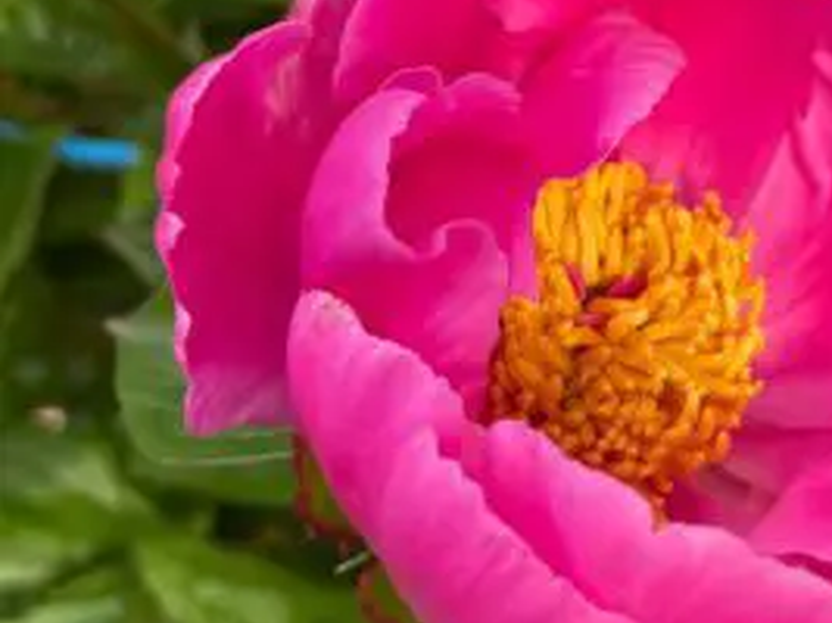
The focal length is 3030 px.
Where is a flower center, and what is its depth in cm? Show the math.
Pixel: (631, 328)
Edge pixels: (624, 163), (649, 499)
Size in pixels = √((649 - 624)² + (499 - 163)²) = 337 px
Physical size ≈ 3.9 cm
Depth = focal length × physical size / size in pixels = 3030 × 3.9 / 337 = 35.1 cm
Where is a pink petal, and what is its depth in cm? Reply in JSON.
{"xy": [253, 191], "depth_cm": 31.7}
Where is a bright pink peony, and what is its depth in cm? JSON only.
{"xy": [646, 313], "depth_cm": 34.8}
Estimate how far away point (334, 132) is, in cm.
31.7
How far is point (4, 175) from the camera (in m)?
0.47
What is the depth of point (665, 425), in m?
0.35
